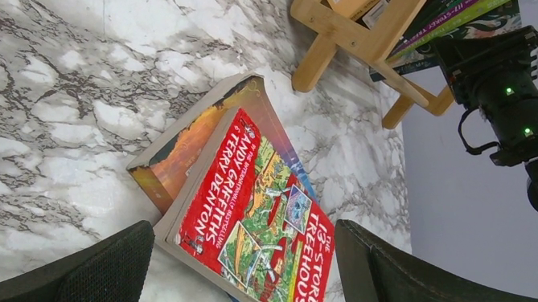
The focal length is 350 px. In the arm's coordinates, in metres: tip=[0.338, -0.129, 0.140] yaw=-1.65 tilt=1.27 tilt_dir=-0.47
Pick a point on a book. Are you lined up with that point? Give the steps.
Book: pixel (243, 227)
Going straight down, the gripper lands at: (93, 238)
Gap right in the image: about 0.098 m
Gap up in the image: about 0.012 m
Image right, in the arm's axes = (cos(yaw), sin(yaw)) = (cos(-1.65), sin(-1.65)) = (-0.079, -0.997)
Image up, in the arm's axes = (-sin(yaw), cos(yaw)) = (0.997, -0.079)
Move = gap right * image right + gap up * image up = 0.098 * (-0.079, -0.997) + 0.012 * (0.997, -0.079) = (0.004, -0.099) m
New position = tip + move = (0.338, -0.129) + (0.004, -0.099) = (0.342, -0.228) m
Distance to move = sqrt(0.004^2 + (-0.099)^2) = 0.099 m
Lined up (within 0.02 m)? 0.099 >= 0.02, so no
